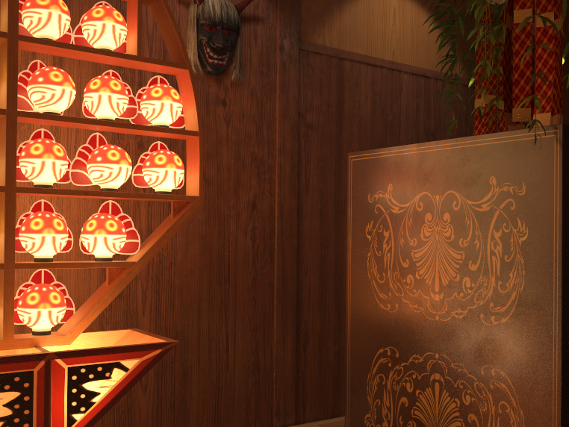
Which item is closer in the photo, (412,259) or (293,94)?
(412,259)

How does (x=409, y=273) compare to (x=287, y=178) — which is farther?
(x=287, y=178)

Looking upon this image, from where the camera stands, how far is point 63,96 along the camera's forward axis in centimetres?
200

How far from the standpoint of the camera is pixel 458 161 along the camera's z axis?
1952 mm

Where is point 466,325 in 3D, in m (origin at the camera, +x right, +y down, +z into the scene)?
(0.53, 0.33, 1.91)

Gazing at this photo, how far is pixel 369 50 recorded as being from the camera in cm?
354

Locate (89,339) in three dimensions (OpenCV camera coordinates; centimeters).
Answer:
(-66, 43, 223)

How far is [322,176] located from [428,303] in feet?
4.67

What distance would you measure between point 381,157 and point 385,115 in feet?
4.81

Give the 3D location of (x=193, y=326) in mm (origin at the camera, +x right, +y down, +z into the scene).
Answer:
(-401, 501, 2916)

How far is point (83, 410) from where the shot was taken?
6.18ft

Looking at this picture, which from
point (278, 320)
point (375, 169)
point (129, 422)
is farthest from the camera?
point (278, 320)

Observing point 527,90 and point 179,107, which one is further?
point 179,107

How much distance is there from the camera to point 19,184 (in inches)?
99.3

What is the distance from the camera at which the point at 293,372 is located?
3.20 metres

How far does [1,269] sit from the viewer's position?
192 cm

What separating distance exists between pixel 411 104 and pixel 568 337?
2220 millimetres

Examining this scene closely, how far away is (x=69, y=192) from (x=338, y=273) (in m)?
1.71

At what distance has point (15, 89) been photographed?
193 cm

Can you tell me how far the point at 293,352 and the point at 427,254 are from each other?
4.44 ft

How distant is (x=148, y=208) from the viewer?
2.81 meters

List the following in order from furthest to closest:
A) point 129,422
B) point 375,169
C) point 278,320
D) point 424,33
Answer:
point 424,33 → point 278,320 → point 129,422 → point 375,169

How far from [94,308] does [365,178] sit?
3.21 feet
